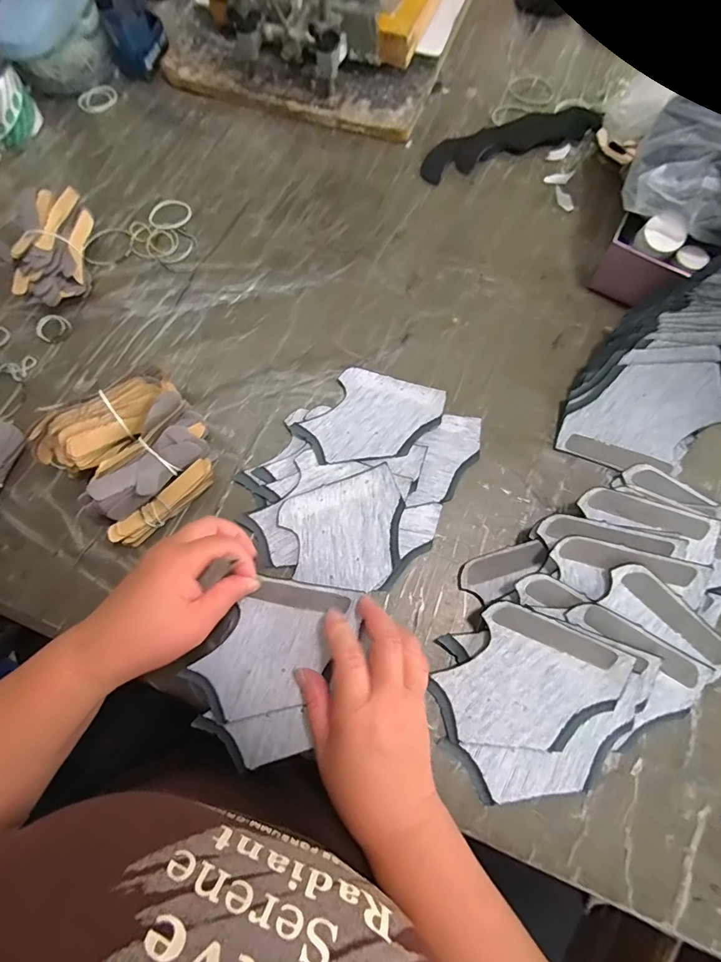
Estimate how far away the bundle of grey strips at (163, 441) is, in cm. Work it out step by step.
Edges: (185, 400), (94, 513)
Actual size ≈ 12.5 cm
Apparent size = √((185 - 94)² + (513 - 400)²) = 145 px
Focal length ≈ 440 px
Distance from the camera = focal length × actual size / apparent size = 440 × 12.5 / 145 = 37.9 cm
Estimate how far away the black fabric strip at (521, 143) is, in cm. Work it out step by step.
Edges: (420, 167), (600, 114)
Actual size ≈ 22.9 cm
Apparent size = √((600 - 420)² + (167 - 114)²) = 188 px
Distance from the camera = focal length × actual size / apparent size = 440 × 22.9 / 188 = 53.6 cm
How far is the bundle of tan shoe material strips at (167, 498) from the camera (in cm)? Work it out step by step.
Edges: (113, 544), (213, 468)
Actual size ≈ 11.0 cm
Apparent size = √((213 - 113)² + (544 - 468)²) = 126 px
Distance from the camera = focal length × actual size / apparent size = 440 × 11.0 / 126 = 38.4 cm
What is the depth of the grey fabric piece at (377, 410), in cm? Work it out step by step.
Edges: (294, 422), (433, 421)
Actual size ≈ 13.1 cm
Apparent size = √((433 - 294)² + (422 - 421)²) = 139 px
Distance from the camera = focal length × actual size / apparent size = 440 × 13.1 / 139 = 41.5 cm
